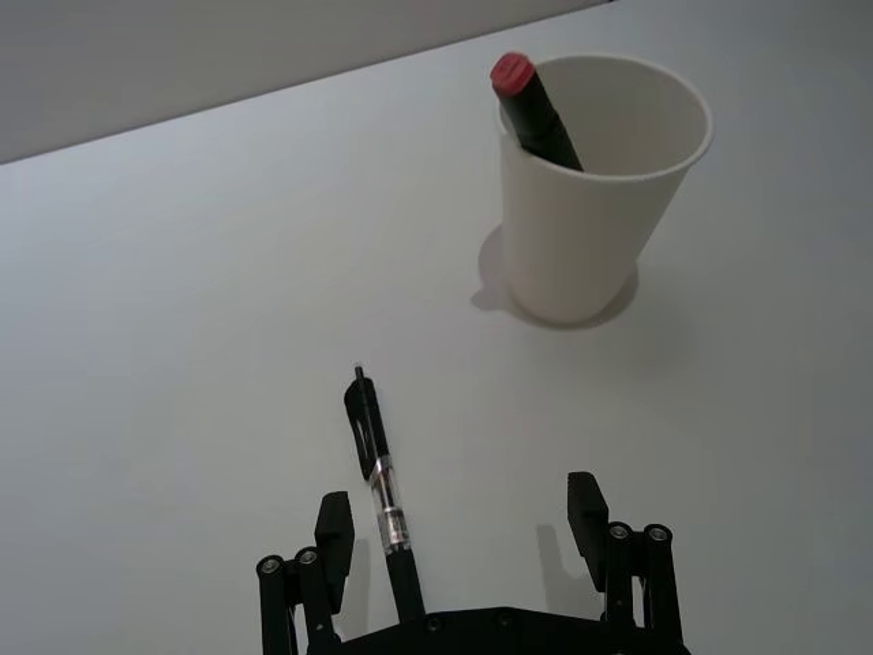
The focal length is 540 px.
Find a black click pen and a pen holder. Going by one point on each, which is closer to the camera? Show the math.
Black click pen: pixel (374, 471), depth ≈ 28.7 cm
Pen holder: pixel (595, 205), depth ≈ 23.7 cm
Compare the depths: 23.7 < 28.7
Closer to the camera: pen holder
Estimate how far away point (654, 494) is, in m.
0.29
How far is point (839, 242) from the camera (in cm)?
39.3
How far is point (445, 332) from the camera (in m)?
0.34
